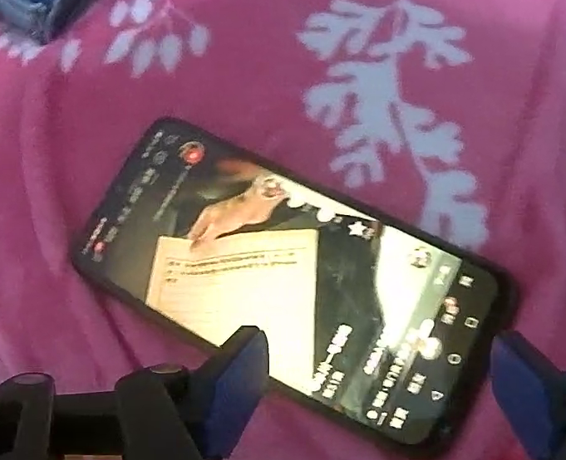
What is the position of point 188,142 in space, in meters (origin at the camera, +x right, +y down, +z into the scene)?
(-0.029, -0.026, 0.188)

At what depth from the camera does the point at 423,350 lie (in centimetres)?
16.0

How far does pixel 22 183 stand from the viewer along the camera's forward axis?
190 mm

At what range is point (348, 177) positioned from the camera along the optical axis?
0.598 ft

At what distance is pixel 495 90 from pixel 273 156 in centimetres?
7.5

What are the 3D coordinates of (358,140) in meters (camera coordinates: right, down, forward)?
(0.023, -0.027, 0.187)

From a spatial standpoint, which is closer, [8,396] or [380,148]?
[8,396]

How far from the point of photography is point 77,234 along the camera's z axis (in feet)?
0.60

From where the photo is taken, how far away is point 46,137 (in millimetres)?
196

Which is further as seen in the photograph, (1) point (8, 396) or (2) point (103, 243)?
(2) point (103, 243)

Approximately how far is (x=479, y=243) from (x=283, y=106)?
73 mm

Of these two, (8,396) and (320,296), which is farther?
(320,296)

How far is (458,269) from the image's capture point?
0.17 m

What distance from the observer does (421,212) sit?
0.18m

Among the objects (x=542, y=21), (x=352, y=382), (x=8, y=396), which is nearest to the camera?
(x=8, y=396)

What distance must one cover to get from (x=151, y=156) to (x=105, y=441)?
11.2 cm

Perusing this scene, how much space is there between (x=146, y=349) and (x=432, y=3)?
148 millimetres

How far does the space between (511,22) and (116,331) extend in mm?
165

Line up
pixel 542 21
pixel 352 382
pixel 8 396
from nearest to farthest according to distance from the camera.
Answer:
1. pixel 8 396
2. pixel 352 382
3. pixel 542 21

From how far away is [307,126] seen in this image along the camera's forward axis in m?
0.19

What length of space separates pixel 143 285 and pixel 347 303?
0.06 m

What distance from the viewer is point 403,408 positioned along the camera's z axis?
15.6cm

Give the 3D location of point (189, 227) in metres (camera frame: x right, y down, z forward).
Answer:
(-0.027, -0.001, 0.178)
